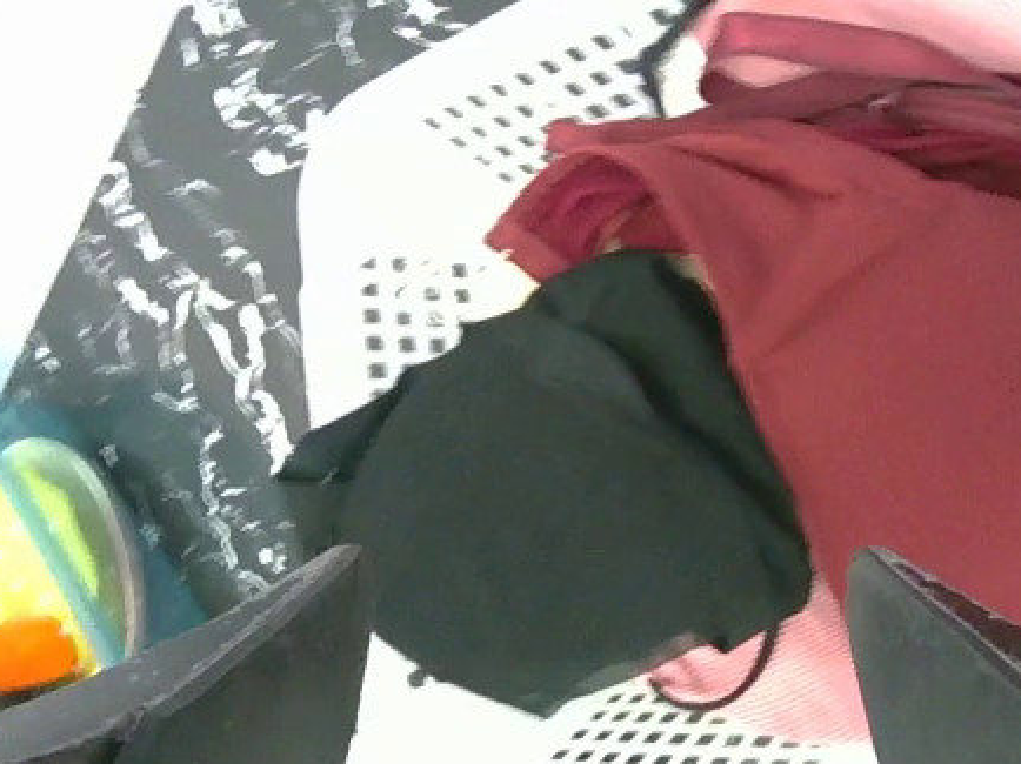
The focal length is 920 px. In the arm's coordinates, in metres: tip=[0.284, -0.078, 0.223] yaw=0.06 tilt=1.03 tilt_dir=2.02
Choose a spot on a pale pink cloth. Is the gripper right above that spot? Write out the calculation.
Pale pink cloth: pixel (805, 697)
Spot straight below the gripper: (848, 527)
Offset right in the image ≈ -0.022 m
Offset up in the image ≈ -0.052 m
Image right, in the arm's axes = (cos(yaw), sin(yaw)) = (cos(0.06), sin(0.06)) = (0.998, 0.060)
Image up, in the arm's axes = (-sin(yaw), cos(yaw)) = (-0.060, 0.998)
Move = offset right × image right + offset up × image up = -0.022 × (0.998, 0.060) + (-0.052) × (-0.060, 0.998) = (-0.019, -0.053) m
New position = tip + move = (0.284, -0.078) + (-0.019, -0.053) = (0.265, -0.131) m
Length of the move = √((-0.019)² + (-0.053)²) = 0.056 m
Lined up (within 0.02 m)? 0.056 ≥ 0.02, so no
